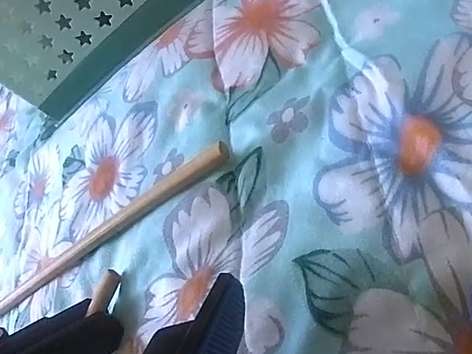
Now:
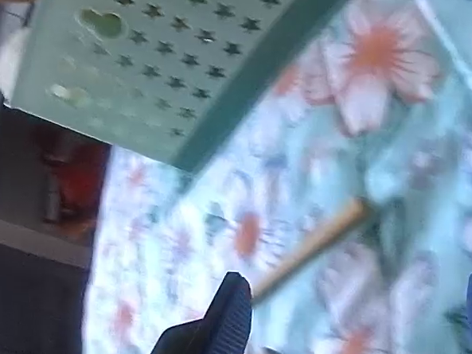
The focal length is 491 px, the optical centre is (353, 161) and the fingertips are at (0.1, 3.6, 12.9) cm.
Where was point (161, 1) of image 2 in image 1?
out of view
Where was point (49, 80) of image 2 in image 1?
out of view
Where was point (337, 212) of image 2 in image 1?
[196, 158]
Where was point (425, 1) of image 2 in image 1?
out of view
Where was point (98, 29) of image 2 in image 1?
out of view
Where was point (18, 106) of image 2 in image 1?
out of view
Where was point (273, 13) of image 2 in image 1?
out of view
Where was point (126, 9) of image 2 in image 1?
out of view
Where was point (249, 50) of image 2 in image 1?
[140, 3]
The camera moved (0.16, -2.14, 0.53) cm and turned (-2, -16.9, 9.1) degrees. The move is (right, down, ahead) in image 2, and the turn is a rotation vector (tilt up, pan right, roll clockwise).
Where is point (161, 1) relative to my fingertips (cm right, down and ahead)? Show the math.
Same point in image 1: out of view, so can't triangulate
Depth: about 22.5 cm
Right of the camera: about -9.7 cm
Down from the camera: about -8.1 cm
From the fingertips = (right, down, depth) - fingertips = (-9.7, -8.1, 22.5) - (0.1, 3.6, 12.9) = (-9.8, -11.7, 9.6) cm
Would closing now pinch that exact spot? no
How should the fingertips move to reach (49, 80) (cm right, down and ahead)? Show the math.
Same point in image 1: out of view, so can't triangulate
Depth: about 24.4 cm
Right of the camera: about -17.7 cm
Down from the camera: about -4.7 cm
From the fingertips = (right, down, depth) - fingertips = (-17.7, -4.7, 24.4) - (0.1, 3.6, 12.9) = (-17.8, -8.3, 11.5) cm
Would closing now pinch that exact spot? no
